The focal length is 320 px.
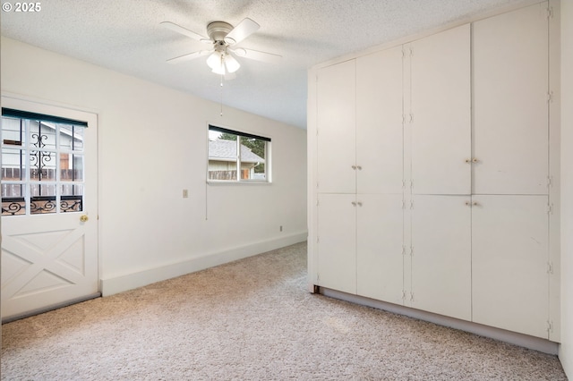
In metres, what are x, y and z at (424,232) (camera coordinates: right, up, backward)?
(1.22, -0.37, -2.82)

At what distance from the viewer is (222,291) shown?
11.8 ft

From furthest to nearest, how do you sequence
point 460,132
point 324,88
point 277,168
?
point 277,168 > point 324,88 > point 460,132

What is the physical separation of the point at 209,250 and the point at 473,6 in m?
4.03

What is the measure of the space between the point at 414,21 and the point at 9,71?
11.6ft

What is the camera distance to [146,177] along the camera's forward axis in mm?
3861

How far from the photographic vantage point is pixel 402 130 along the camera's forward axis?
2920mm

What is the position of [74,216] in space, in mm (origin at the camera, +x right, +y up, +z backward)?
(-2161, -270, -3271)

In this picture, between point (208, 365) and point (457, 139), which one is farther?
point (457, 139)

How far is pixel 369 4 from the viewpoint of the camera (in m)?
2.37

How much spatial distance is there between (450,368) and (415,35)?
104 inches

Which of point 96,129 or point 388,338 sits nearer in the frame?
point 388,338

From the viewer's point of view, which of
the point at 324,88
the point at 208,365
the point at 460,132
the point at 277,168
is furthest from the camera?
the point at 277,168

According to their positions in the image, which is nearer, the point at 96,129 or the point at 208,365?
the point at 208,365

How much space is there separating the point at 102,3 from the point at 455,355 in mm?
3634

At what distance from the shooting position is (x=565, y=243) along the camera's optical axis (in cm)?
218

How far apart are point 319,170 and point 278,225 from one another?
271 cm

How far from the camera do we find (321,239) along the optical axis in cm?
345

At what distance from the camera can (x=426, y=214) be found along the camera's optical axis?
281 centimetres

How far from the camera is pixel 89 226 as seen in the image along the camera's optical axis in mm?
3375

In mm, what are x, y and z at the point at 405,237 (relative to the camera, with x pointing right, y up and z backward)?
(1077, -427, -2910)

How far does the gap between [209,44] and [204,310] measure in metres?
2.52

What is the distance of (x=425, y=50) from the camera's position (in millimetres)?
2789
